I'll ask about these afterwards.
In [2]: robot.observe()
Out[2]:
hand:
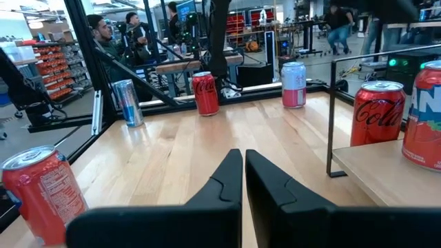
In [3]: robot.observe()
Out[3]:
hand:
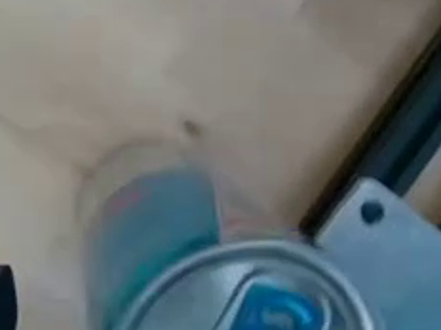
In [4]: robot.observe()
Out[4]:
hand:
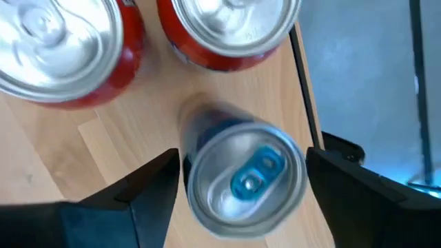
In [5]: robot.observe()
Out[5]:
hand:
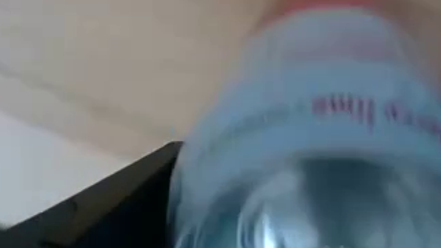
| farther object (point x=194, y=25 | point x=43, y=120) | point x=43, y=120 |
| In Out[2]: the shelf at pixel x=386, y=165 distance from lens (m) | 0.276 |
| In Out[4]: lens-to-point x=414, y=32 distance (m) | 1.252 |
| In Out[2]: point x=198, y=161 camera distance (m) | 0.433 |
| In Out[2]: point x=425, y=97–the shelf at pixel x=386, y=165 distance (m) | 0.089 |
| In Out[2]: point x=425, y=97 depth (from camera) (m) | 0.243 |
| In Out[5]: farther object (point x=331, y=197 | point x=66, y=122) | point x=66, y=122 |
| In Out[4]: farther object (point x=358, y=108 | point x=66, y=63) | point x=358, y=108 |
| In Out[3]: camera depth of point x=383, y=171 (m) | 0.218 |
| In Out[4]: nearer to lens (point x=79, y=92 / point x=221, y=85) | point x=79, y=92 |
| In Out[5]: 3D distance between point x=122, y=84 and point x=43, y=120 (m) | 0.053 |
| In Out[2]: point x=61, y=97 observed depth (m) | 4.109 |
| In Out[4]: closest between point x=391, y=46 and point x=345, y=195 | point x=345, y=195 |
